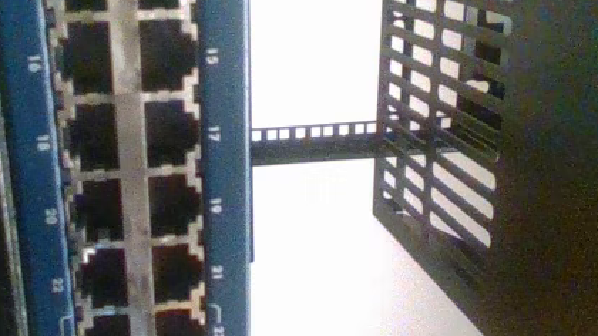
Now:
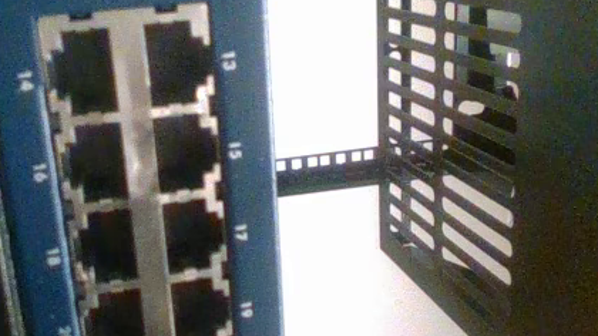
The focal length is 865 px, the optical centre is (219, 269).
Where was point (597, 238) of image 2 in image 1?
[571, 199]
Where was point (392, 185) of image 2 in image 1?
[387, 152]
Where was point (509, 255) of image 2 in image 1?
[490, 218]
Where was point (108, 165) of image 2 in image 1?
[97, 65]
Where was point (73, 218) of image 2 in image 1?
[62, 108]
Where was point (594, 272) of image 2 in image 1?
[566, 232]
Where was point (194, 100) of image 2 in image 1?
[177, 6]
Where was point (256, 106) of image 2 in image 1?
[233, 15]
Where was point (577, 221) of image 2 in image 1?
[554, 183]
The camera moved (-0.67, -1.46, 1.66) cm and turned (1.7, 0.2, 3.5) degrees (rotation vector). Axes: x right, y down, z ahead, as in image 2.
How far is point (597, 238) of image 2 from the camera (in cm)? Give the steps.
In image 1: (571, 199)
Lens distortion: small
Corrected for the turn = (571, 199) rotated by (-1.7, -0.2, -3.5) degrees = (563, 204)
Parallax in x = 563 − 597 = -34 px
Pixels from centre = 563 − 219 = 344 px
Depth = (focal length × move right − pixels from centre × move ahead) / parallax = (865 × (-0.67) − 344 × 1.66) / (-34) = (-579.55 − 571.04) / (-34) = -1150.59 / (-34) = 33.8 cm
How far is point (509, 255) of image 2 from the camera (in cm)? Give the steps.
In image 1: (490, 218)
Lens distortion: small
Corrected for the turn = (490, 218) rotated by (-1.7, -0.2, -3.5) degrees = (483, 227)
Parallax in y = 227 − 255 = -28 px
Pixels from centre = 227 − 269 = -42 px
Depth = (focal length × move down − pixels from centre × move ahead) / parallax = (865 × (-1.46) − (-42) × 1.66) / (-28) = (-1262.9 − (-69.72)) / (-28) = -1193.18 / (-28) = 42.6 cm
